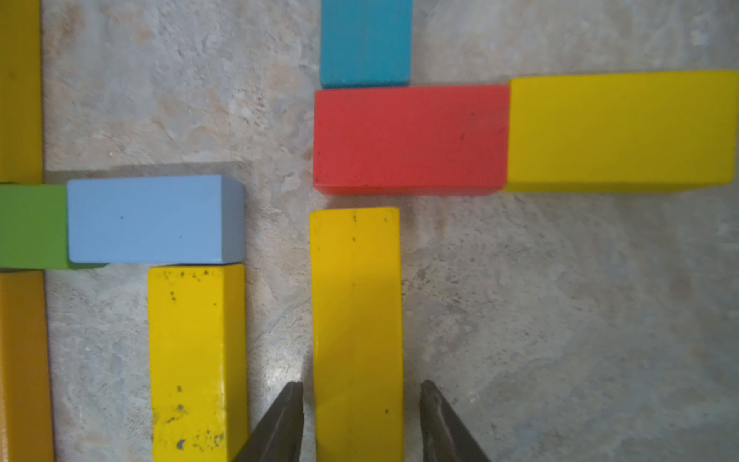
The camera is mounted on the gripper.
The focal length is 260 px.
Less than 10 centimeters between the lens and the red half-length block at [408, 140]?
yes
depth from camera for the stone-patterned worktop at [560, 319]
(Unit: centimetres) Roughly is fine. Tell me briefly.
Close to 9 centimeters.
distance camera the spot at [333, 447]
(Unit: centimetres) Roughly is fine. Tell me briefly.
It's roughly 9 centimeters from the lens.
